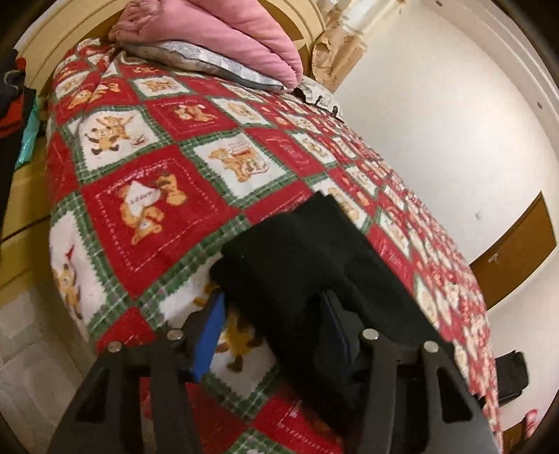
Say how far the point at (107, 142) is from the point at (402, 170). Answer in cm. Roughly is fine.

228 centimetres

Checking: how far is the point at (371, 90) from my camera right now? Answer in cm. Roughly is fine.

164 centimetres

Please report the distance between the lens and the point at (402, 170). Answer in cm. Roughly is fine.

186 centimetres

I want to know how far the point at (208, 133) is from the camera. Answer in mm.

195 millimetres

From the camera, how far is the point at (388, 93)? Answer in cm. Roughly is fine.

159 centimetres

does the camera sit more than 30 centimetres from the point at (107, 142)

No

